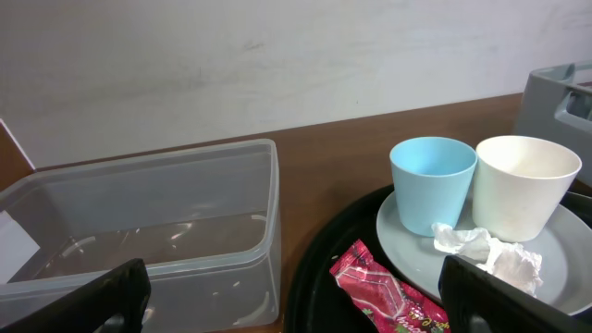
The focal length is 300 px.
- From the shallow black tray at (321, 311), is the gripper toward the left or right edge of the image?
A: left
B: right
- A
- How do I get the shallow black tray at (321, 311) to the location of the white plate at (561, 243)? Answer in camera directions: left/right, up/down, forward/back.
A: left by 22.8 cm, up by 5.3 cm and forward by 1.9 cm
B: left by 22.8 cm, down by 5.3 cm and forward by 1.9 cm
C: right by 22.8 cm, up by 5.3 cm and forward by 1.9 cm
D: right by 22.8 cm, down by 5.3 cm and forward by 1.9 cm
- C
